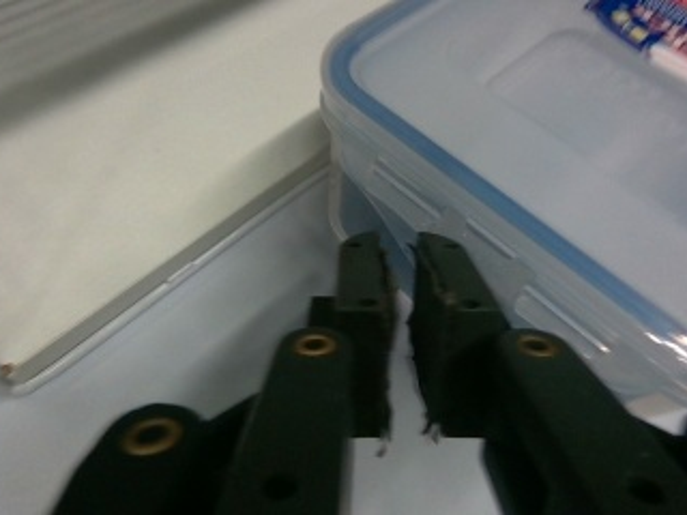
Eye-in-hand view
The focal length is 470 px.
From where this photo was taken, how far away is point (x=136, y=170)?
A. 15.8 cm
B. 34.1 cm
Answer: A
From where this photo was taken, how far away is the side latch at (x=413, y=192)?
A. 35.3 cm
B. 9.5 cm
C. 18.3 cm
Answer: B
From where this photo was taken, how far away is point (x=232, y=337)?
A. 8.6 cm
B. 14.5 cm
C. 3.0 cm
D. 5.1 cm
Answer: B
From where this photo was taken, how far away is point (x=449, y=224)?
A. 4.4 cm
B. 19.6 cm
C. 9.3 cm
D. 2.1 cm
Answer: C
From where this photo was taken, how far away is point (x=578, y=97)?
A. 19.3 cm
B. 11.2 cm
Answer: B
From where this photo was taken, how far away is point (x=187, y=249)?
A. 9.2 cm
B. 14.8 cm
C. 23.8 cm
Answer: B
